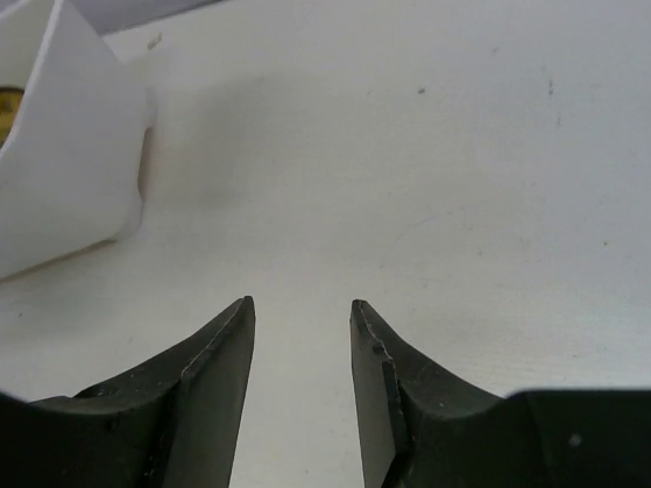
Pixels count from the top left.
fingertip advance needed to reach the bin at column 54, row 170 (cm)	24.2
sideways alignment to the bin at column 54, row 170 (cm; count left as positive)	24.0
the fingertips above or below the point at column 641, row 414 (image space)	above
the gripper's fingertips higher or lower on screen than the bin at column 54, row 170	lower
